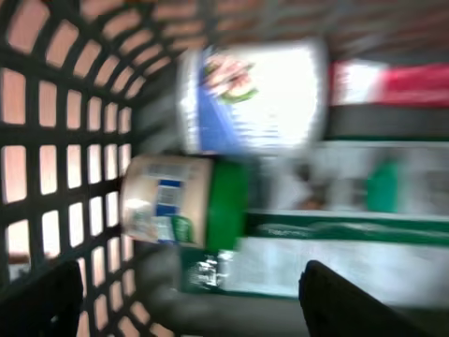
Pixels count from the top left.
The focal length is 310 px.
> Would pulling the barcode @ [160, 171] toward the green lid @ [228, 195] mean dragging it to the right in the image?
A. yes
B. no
A
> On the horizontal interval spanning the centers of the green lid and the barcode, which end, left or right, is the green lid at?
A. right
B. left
A
